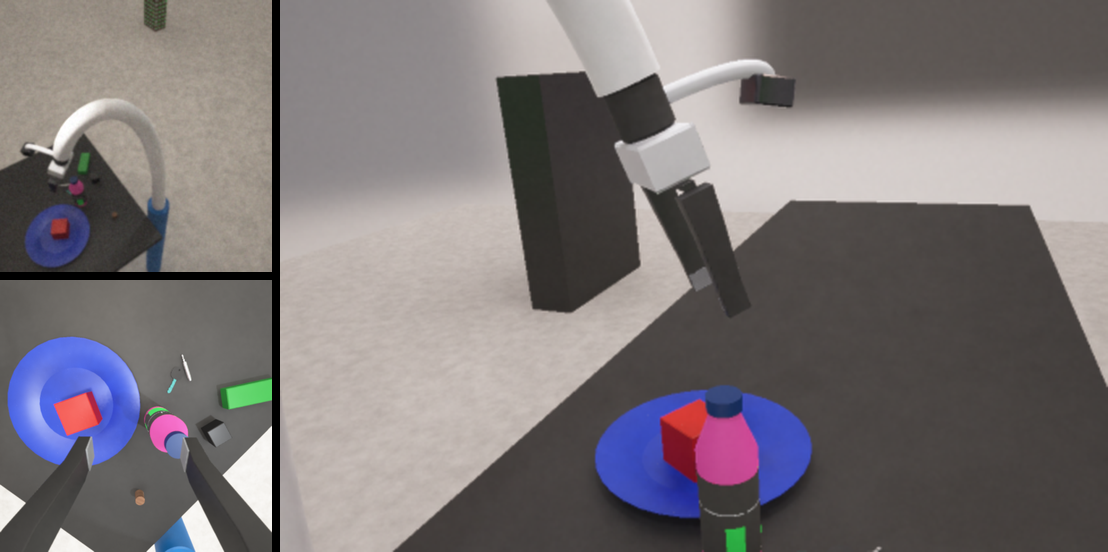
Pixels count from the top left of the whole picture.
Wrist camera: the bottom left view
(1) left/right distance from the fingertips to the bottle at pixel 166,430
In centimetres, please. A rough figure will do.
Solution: For the bottle at pixel 166,430: 4 cm to the right.
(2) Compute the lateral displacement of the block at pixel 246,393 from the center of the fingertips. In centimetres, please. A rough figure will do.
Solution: Just about 20 cm to the right.
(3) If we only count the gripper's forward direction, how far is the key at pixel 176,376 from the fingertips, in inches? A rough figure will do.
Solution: 9 in along the approach axis.
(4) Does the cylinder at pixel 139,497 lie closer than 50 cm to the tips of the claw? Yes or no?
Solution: Yes
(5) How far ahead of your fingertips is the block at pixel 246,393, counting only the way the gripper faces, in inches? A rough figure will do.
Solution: 8 in along the approach axis.
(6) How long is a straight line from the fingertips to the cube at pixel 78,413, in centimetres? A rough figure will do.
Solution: Distance is 19 cm.
